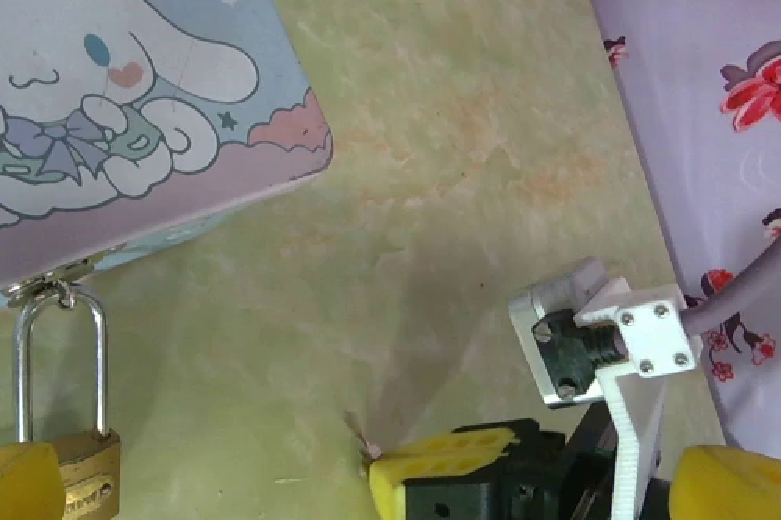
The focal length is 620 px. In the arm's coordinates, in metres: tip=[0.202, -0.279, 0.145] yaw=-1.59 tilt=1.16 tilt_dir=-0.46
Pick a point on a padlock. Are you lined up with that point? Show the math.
Padlock: at (85, 473)
Going straight down, the gripper lands at: (80, 482)
Error right in the picture ≈ 0.001 m
Error up in the picture ≈ 0.002 m
Picture right, in the arm's axes = (cos(yaw), sin(yaw)) = (cos(-1.59), sin(-1.59)) = (-0.019, -1.000)
Picture up, in the arm's axes = (-sin(yaw), cos(yaw)) = (1.000, -0.019)
Move = error right * picture right + error up * picture up = 0.001 * (-0.019, -1.000) + 0.002 * (1.000, -0.019) = (0.002, -0.001) m
Target = tip + move = (0.202, -0.279) + (0.002, -0.001) = (0.204, -0.280) m
Length of the move = sqrt(0.002^2 + (-0.001)^2) = 0.002 m
Lined up (within 0.02 m)? 0.002 < 0.02, so yes
